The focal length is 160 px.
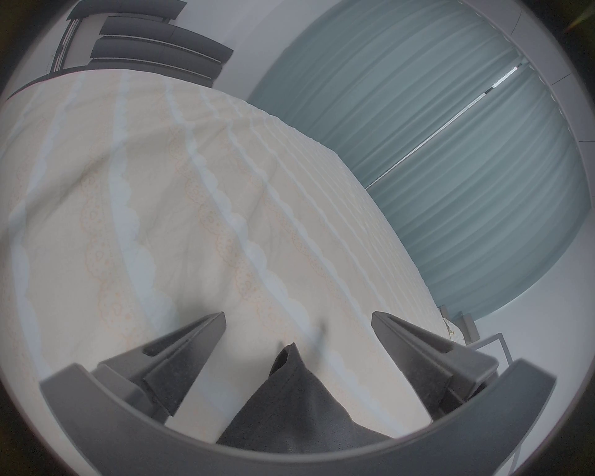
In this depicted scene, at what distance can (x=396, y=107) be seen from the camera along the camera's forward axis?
2.881 ft

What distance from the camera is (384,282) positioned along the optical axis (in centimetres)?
30.0

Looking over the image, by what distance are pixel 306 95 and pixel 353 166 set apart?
2.695ft

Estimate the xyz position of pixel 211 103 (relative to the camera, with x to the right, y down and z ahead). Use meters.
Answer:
(-0.153, -0.243, 0.216)

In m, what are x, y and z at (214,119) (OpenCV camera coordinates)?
(-0.123, -0.178, 0.192)

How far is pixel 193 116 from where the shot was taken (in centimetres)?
16.1

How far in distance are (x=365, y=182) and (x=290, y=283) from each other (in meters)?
1.256

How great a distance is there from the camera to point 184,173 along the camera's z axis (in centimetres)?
11.7

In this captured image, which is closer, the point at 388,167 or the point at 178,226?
the point at 178,226

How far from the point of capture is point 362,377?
0.126 meters

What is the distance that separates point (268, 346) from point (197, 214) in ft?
0.348

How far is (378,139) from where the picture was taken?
102.5 centimetres

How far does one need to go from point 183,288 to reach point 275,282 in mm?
68

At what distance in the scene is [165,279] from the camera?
7.3 cm

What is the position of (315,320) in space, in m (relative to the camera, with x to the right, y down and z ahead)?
(0.017, 0.072, 0.132)

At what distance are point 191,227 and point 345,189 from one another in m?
0.481

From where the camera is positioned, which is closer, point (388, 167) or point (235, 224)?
point (235, 224)

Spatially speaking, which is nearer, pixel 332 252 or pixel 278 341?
pixel 278 341

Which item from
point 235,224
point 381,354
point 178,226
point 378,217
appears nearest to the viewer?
point 178,226

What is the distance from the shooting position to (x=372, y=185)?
1.151 m

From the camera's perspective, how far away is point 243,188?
160 mm

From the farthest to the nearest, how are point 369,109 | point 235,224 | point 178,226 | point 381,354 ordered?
1. point 369,109
2. point 381,354
3. point 235,224
4. point 178,226

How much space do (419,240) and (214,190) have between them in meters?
1.400
